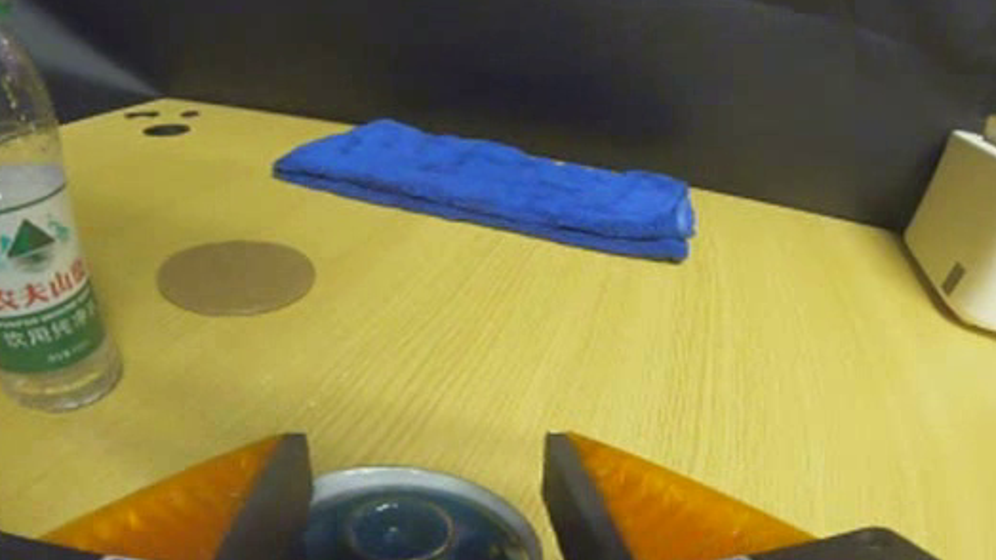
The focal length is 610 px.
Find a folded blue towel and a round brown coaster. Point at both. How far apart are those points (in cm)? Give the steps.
Folded blue towel: pixel (488, 187), depth ≈ 52.0 cm
Round brown coaster: pixel (233, 277), depth ≈ 38.0 cm
Gap in the image plane ≈ 19.3 cm
Depth gap = 52.0 - 38.0 = 14.0 cm
Straight-line distance = sqrt(gap in the image plane^2 + depth gap^2) = sqrt(19.3^2 + 14.0^2) = 23.8 cm
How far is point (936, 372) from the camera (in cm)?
32.4
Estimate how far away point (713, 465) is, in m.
0.258
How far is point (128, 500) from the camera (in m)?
0.104
